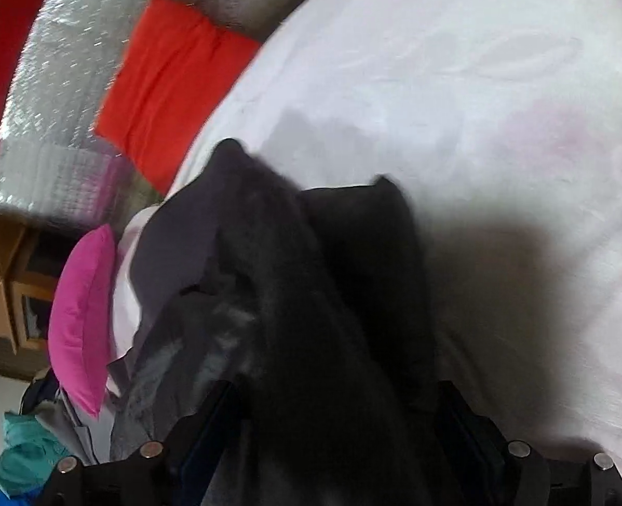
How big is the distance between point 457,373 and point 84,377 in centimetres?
68.4

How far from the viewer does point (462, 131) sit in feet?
0.396

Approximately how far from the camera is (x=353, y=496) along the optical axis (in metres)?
0.065

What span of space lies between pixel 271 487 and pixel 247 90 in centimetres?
43.7

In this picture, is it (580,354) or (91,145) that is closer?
(580,354)

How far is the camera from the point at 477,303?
0.322 feet

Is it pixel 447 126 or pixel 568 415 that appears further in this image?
pixel 447 126

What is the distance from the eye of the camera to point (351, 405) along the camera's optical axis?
0.272ft

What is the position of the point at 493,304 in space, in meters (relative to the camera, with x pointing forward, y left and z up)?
(0.093, -0.061, -0.016)

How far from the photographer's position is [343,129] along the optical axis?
186 millimetres

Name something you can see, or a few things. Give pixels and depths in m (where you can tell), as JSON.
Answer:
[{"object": "bed cover", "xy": [558, 140], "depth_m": 0.085}, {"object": "silver padded headboard", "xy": [82, 88]}]

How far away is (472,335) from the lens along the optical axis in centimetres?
9.6

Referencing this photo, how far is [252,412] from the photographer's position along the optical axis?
9.6 cm

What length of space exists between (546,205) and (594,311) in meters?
0.039

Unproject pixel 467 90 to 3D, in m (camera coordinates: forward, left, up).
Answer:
(0.122, -0.070, 0.079)

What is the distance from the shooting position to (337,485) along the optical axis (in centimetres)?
6.9

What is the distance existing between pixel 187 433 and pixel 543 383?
4.18 inches

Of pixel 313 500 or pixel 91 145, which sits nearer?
pixel 313 500
